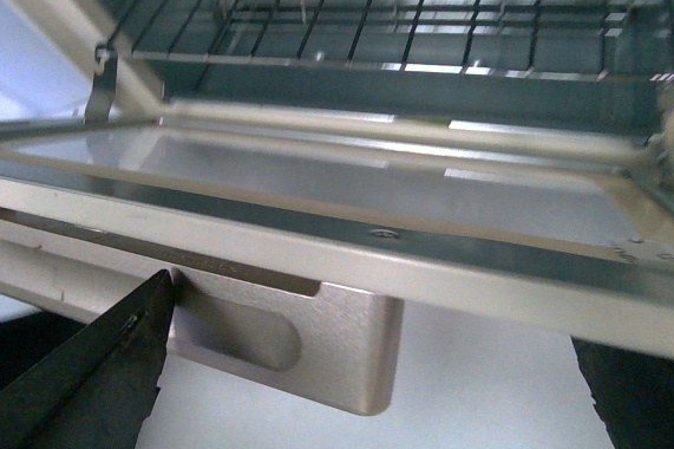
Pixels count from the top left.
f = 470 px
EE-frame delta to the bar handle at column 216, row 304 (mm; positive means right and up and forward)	[-29, -1, -5]
